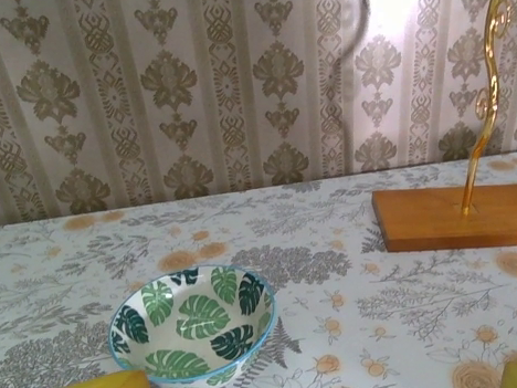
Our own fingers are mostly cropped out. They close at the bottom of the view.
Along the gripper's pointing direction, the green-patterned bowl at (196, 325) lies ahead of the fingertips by 22.8 cm.
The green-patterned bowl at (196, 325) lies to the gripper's left.
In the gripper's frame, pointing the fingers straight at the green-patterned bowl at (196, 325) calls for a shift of 10.7 cm to the left and 16.5 cm down.
